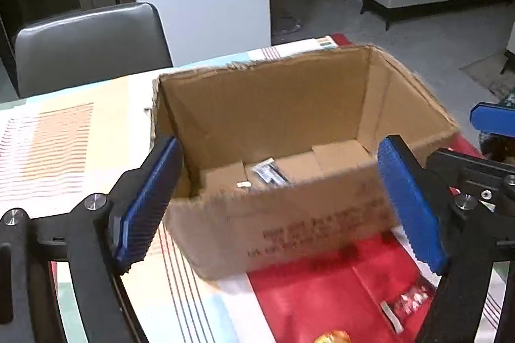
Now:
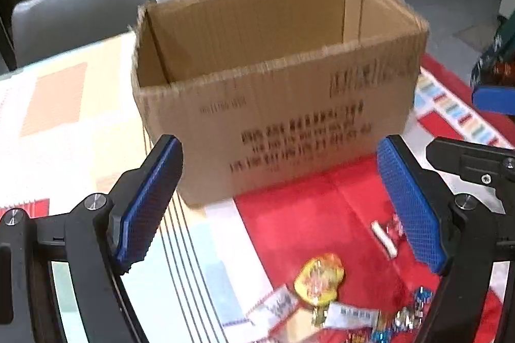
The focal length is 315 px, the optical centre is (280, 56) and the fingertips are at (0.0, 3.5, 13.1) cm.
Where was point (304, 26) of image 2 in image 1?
[323, 98]
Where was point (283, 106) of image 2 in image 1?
[306, 209]
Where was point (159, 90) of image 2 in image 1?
[183, 202]
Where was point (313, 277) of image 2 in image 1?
out of view
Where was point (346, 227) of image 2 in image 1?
[358, 308]
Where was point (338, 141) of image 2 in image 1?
[356, 228]
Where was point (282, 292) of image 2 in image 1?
out of view
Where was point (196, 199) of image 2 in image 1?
[210, 273]
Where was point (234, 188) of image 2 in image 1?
[249, 265]
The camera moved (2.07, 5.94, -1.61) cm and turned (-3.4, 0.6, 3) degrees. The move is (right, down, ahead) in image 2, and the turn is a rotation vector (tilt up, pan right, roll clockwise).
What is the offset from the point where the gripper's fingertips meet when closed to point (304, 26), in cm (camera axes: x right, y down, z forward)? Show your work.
Match in image 1: (323, 98)
Lens distortion: small
Corrected for the turn = (323, 98) rotated by (3.4, -0.6, -3) degrees = (321, 77)
Parallax in y = 77 - 26 = 51 px
Pixels from centre = 77 - 56 = 21 px
Depth = (focal length * move down - pixels from centre * move ahead) / parallax = (315 * 5.94 - 21 * (-1.61)) / 51 = (1871.1 - (-33.81)) / 51 = 1904.91 / 51 = 37.4 cm
Right of the camera = (x - centre x) * depth / focal length = (304 - 280) * 37.4 / 315 = 2.8 cm
Down from the camera = (y - centre y) * depth / focal length = (26 - 56) * 37.4 / 315 = -3.6 cm
Offset = (right, down, depth) - fingertips = (2.8, -3.6, 37.4) - (0.0, 3.5, 13.1) = (2.8, -7.1, 24.3) cm
Would closing now pinch that exact spot? no
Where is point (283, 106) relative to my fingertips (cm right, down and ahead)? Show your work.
Match in image 1: (306, 209)
Lens distortion: too large to triangulate
Estimated depth ≈ 22.7 cm
Right of the camera = (x - centre x) * depth / focal length = (283 - 280) * 22.7 / 315 = 0.2 cm
Down from the camera = (y - centre y) * depth / focal length = (106 - 56) * 22.7 / 315 = 3.6 cm
Offset = (right, down, depth) - fingertips = (0.2, 3.6, 22.7) - (0.0, 3.5, 13.1) = (0.2, 0.1, 9.6) cm
Would closing now pinch that exact spot? no
